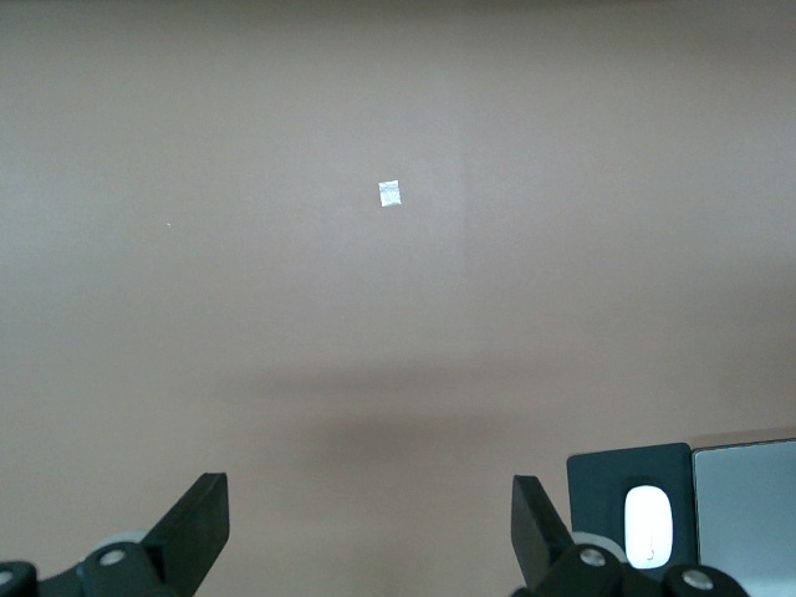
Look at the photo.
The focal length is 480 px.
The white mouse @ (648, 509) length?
0.110 m
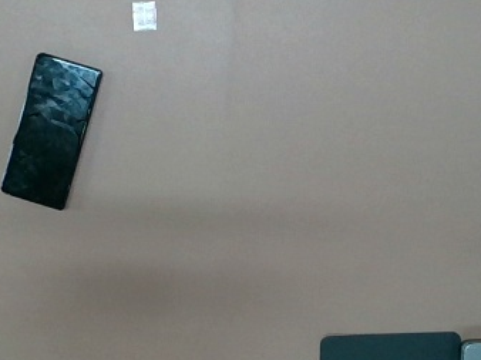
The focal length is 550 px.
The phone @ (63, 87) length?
0.154 m
